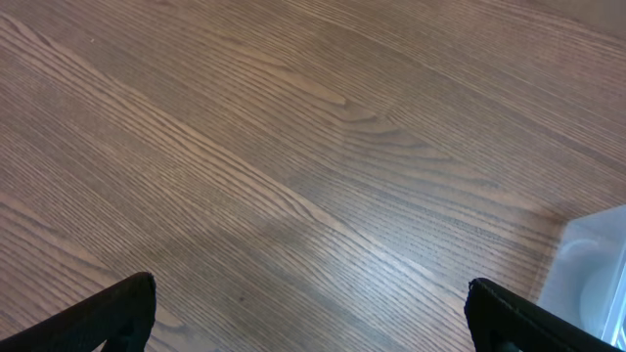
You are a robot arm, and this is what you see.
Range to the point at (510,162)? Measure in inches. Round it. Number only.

13

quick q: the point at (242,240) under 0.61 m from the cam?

Yes

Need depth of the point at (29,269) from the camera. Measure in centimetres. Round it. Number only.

31

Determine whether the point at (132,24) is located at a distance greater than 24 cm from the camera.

Yes

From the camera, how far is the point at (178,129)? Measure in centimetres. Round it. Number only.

35

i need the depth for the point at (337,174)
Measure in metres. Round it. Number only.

0.34

